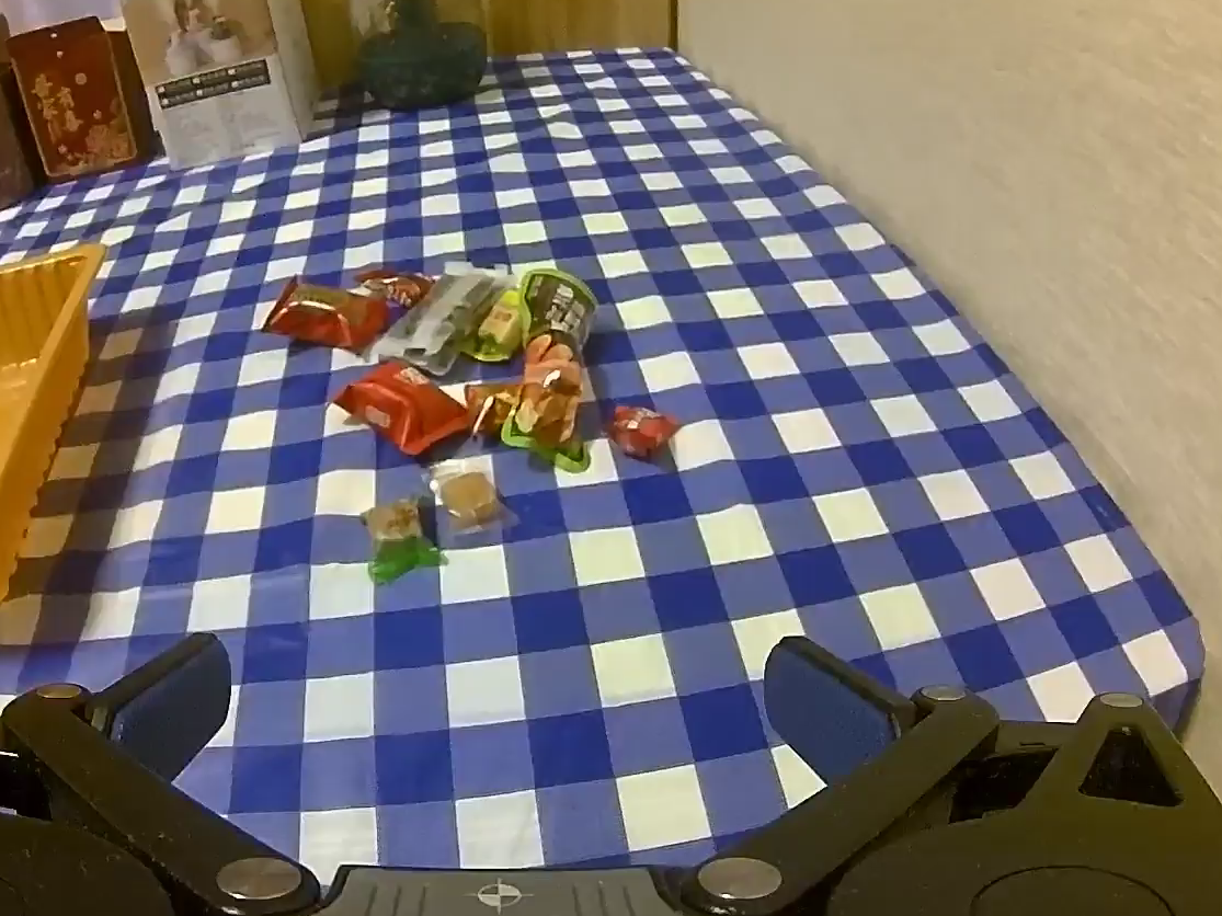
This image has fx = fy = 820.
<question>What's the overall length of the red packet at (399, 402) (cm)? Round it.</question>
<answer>5 cm</answer>
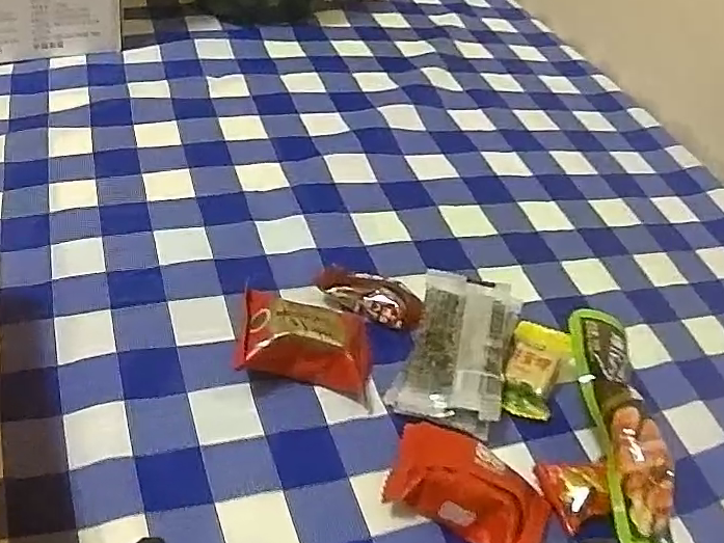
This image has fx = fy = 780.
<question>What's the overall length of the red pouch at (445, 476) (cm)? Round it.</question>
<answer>7 cm</answer>
